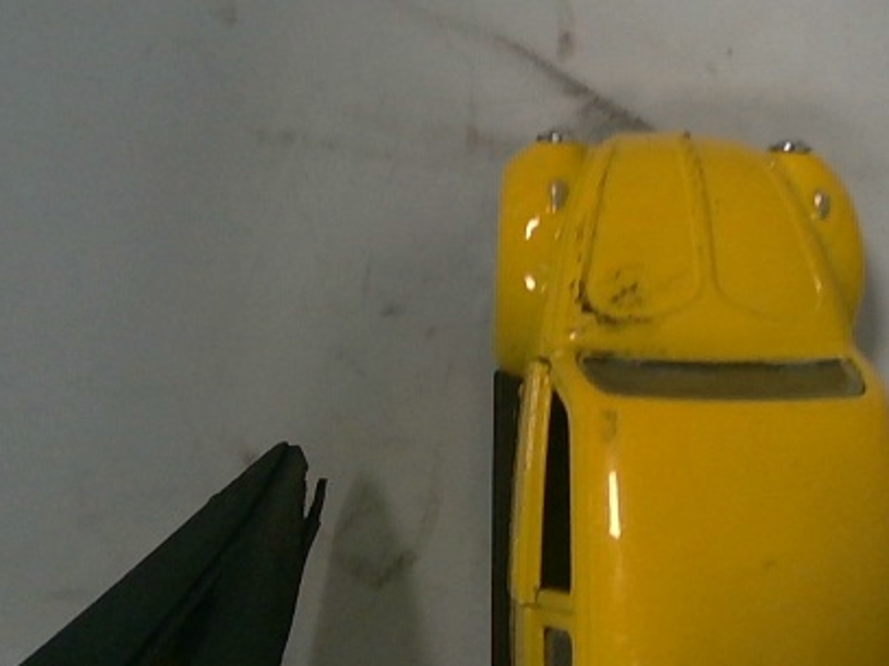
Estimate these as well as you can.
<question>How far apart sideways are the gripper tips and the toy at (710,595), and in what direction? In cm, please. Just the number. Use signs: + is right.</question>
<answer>0.6</answer>
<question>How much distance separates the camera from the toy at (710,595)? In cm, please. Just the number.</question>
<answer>7.7</answer>
